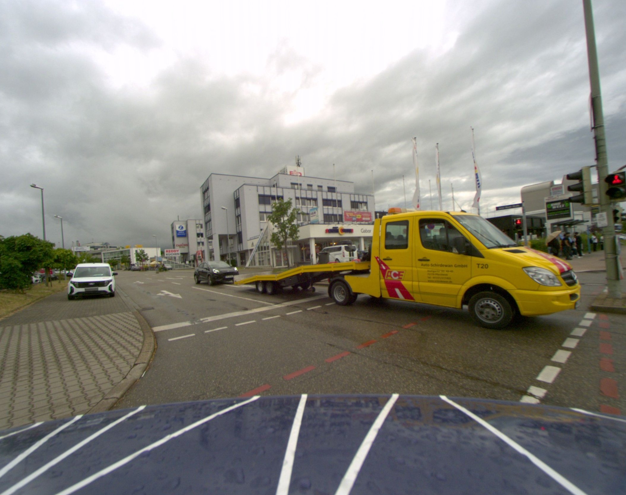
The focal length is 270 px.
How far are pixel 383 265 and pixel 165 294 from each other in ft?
40.5

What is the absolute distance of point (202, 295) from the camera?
12851 millimetres

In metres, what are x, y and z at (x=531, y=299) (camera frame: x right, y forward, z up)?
(3.46, 4.33, -0.82)

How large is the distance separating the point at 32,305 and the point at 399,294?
613 inches

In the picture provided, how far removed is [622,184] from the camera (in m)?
5.73

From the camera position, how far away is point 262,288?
1101 centimetres

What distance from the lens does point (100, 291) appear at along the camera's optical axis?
12.5 metres

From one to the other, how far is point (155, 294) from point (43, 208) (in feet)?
45.9

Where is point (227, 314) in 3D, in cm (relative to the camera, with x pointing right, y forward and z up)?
(-256, 796, -201)

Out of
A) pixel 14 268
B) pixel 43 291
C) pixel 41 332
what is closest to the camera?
pixel 41 332

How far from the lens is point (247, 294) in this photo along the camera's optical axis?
11.8 meters

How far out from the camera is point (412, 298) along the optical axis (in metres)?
5.77

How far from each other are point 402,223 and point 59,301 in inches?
653

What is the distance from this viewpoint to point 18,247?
40.7ft

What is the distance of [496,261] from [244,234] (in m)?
44.3

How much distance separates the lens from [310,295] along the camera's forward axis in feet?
33.3

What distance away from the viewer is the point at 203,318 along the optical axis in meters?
7.47

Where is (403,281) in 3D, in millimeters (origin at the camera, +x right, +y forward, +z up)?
(1973, 5899, -733)

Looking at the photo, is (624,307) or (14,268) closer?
(624,307)

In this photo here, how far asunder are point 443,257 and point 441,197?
793 inches

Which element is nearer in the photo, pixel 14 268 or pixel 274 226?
pixel 14 268

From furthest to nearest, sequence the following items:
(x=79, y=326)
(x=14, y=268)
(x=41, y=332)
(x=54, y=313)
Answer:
(x=14, y=268)
(x=54, y=313)
(x=79, y=326)
(x=41, y=332)

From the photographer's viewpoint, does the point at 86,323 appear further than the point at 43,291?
No
